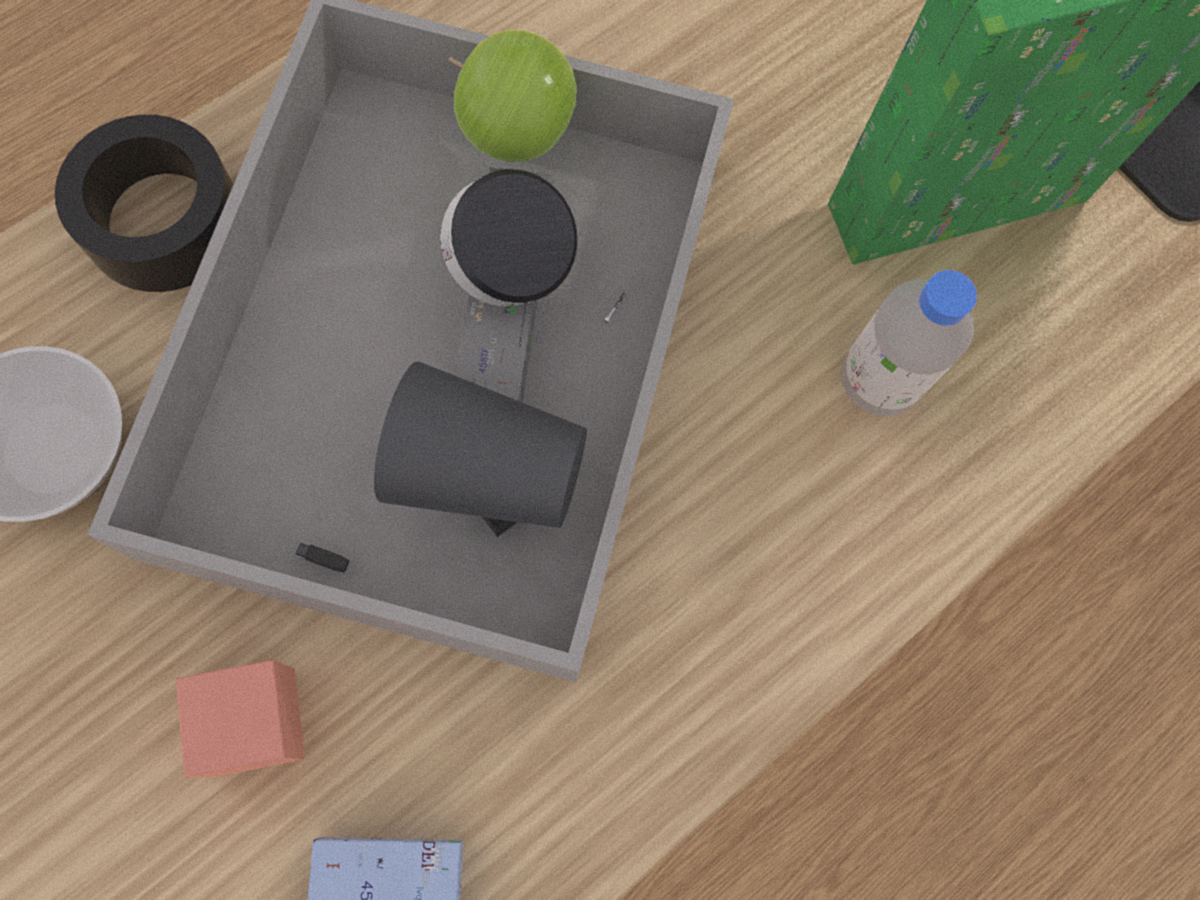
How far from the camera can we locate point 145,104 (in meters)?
1.55

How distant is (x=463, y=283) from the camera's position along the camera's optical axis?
703 mm

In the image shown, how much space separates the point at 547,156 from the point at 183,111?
3.142ft

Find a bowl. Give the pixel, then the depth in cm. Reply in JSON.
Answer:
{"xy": [53, 431], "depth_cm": 73.2}

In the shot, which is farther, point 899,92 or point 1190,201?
point 1190,201

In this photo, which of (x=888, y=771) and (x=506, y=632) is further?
(x=888, y=771)

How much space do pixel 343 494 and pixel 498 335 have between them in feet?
0.49

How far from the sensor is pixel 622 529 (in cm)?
73.5

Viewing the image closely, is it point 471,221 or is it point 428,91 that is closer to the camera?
point 471,221

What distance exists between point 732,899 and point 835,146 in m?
0.88

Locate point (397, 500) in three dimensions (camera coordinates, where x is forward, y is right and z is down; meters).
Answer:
(0.652, -0.121, 0.030)

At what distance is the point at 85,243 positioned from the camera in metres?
0.72

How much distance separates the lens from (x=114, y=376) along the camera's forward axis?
2.458 feet

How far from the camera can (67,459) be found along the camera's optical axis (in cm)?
72.7

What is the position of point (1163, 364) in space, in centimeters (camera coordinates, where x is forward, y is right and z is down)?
(78.8, 40.6, -6.2)

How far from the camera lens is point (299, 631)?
0.71 meters

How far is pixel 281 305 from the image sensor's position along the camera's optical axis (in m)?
0.77

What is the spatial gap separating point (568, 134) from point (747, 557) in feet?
1.12
